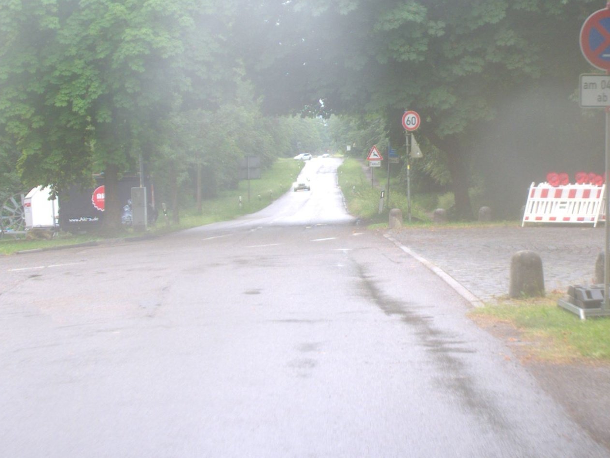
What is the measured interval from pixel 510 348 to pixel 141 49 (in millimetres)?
36834

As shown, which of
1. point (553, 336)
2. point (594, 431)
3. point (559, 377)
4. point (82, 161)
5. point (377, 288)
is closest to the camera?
point (594, 431)

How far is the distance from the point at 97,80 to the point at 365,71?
27.4ft

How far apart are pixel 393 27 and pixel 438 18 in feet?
4.95

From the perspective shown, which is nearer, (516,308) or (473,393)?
(473,393)

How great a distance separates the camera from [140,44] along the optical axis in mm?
49562

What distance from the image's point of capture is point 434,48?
4949 centimetres

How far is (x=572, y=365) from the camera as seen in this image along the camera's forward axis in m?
12.8

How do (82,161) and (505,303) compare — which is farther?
(82,161)

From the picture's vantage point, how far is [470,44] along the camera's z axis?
5089cm

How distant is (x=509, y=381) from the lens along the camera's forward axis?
38.7 feet

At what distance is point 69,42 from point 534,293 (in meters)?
36.2

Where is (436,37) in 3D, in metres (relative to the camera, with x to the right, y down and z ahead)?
(3.95, -5.71, 49.55)

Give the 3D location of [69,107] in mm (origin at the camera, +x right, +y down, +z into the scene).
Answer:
(-7586, -3902, 53440)

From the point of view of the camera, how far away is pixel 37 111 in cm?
5242

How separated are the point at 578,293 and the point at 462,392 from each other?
24.0ft

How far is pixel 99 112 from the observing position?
5169cm

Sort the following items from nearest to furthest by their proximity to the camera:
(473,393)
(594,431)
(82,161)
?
1. (594,431)
2. (473,393)
3. (82,161)

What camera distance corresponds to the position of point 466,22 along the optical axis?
51.7 m

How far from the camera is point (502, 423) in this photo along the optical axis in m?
10.0

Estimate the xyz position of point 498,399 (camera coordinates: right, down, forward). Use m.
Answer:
(1.28, 1.12, 10.94)

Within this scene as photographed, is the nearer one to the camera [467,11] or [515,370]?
[515,370]

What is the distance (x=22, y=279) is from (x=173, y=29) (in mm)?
22914
